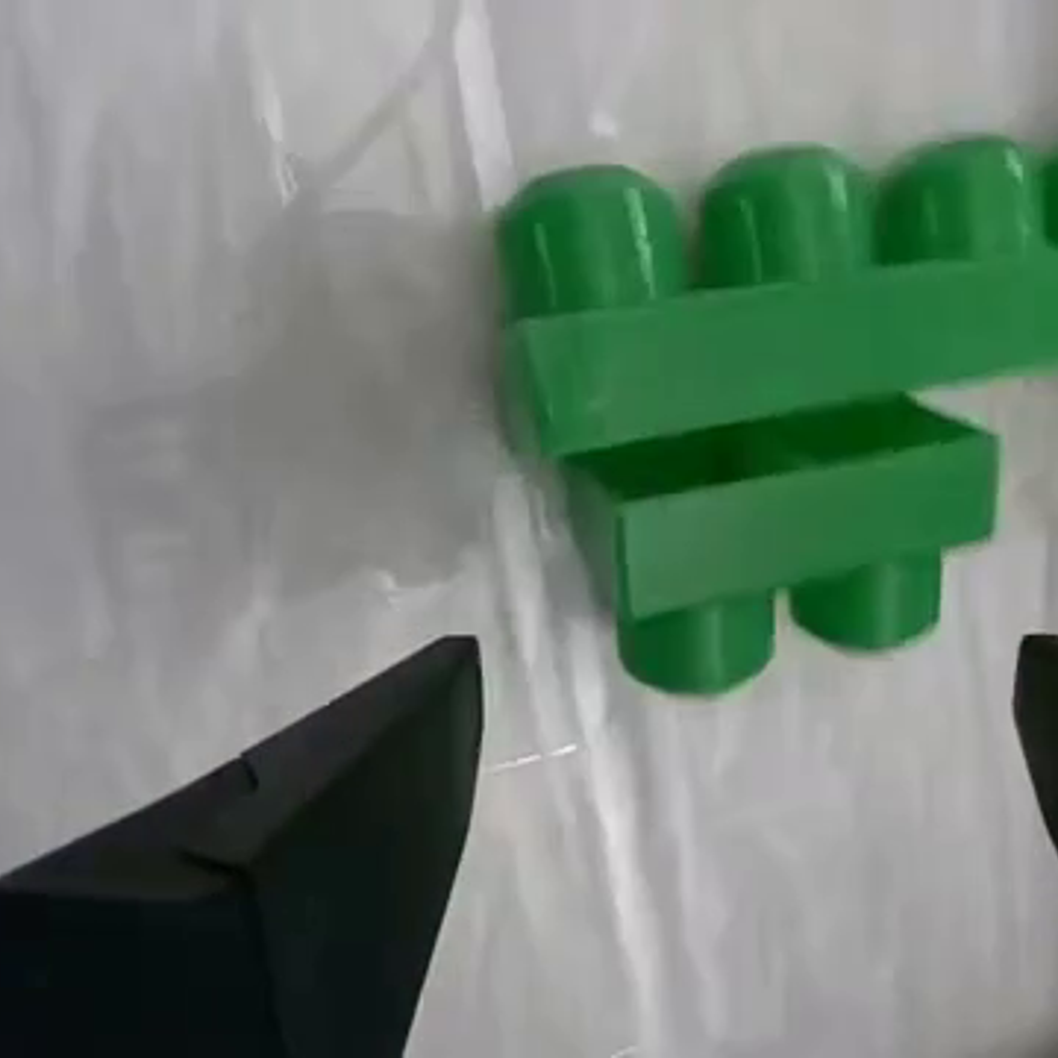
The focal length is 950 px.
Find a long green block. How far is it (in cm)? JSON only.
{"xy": [712, 357], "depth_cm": 13.7}
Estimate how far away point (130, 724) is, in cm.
15.6
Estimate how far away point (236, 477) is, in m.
0.153
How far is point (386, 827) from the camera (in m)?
0.077
